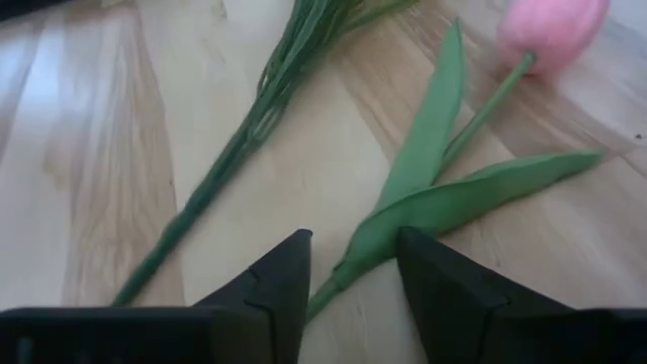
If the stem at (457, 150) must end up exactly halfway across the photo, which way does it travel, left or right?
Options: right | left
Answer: left
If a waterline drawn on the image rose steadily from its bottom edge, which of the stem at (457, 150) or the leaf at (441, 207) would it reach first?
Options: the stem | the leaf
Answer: the leaf
